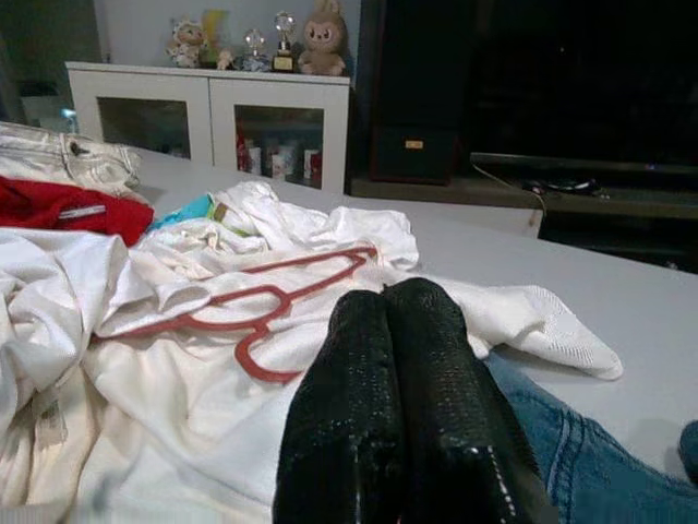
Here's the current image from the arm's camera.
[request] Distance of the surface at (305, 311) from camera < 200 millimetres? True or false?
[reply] False
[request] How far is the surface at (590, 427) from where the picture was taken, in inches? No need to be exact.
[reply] 9 inches
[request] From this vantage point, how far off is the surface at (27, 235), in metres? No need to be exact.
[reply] 0.33 metres
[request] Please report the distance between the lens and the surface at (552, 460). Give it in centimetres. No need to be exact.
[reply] 20 centimetres
